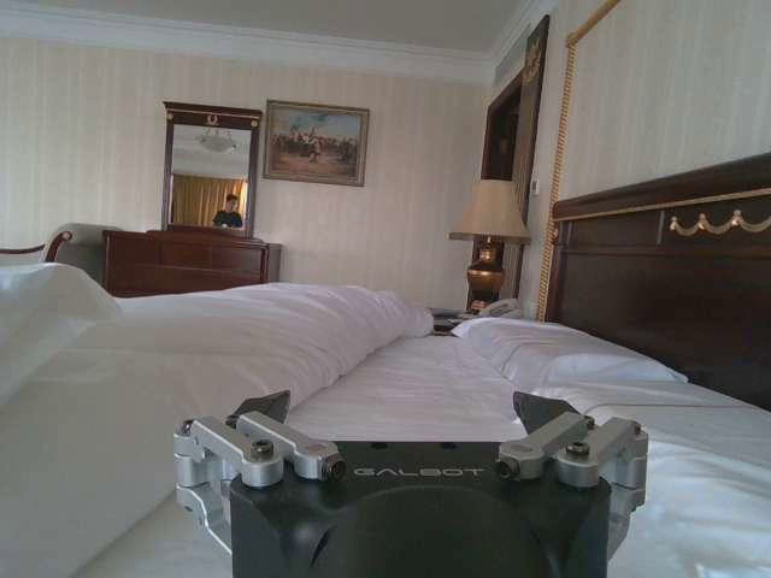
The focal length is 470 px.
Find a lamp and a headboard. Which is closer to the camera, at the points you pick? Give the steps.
Lamp: pixel (490, 217), depth ~ 235.8 cm
Headboard: pixel (678, 292), depth ~ 123.9 cm
Comparison: 123.9 < 235.8
Closer: headboard
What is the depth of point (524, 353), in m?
1.326
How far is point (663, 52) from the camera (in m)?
1.460
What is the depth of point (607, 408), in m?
0.782
